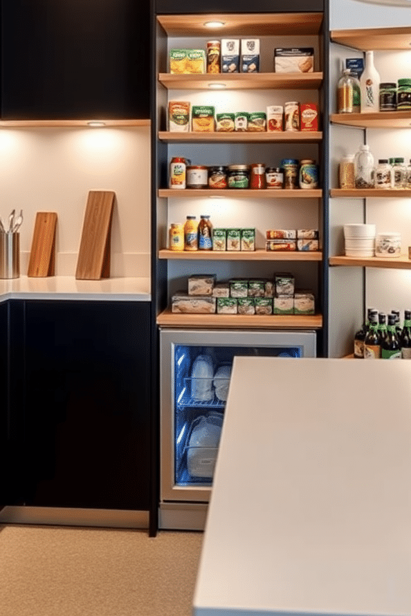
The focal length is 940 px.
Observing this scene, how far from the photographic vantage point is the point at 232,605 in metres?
0.98

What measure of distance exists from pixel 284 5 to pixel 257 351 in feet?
4.51

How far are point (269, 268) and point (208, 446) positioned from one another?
2.70ft

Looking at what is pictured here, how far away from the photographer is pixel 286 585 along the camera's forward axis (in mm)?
1033

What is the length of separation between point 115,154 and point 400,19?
135 cm

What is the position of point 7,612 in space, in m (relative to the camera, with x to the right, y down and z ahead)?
(-0.63, 0.98, 3.07)

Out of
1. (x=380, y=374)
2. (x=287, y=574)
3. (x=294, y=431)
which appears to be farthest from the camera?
(x=380, y=374)

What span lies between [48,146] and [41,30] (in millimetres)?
589

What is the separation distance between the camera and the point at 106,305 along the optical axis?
372 centimetres

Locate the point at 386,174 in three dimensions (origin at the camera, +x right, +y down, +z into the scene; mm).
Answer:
(725, -537, 3805)

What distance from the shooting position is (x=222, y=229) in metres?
3.97

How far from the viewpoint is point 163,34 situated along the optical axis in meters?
3.88

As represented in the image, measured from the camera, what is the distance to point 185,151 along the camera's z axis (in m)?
4.09

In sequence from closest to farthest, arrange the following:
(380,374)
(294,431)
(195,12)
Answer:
(294,431)
(380,374)
(195,12)

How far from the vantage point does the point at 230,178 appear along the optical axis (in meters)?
3.86

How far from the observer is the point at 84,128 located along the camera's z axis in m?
4.20

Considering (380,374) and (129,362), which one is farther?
(129,362)

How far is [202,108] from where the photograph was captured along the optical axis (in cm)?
381

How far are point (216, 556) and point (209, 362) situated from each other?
2.81 m

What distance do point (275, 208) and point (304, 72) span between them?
61cm

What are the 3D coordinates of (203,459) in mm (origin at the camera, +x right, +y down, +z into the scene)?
(-9, 618, 3926)

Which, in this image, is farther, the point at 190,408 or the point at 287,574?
the point at 190,408

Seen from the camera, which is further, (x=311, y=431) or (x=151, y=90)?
(x=151, y=90)
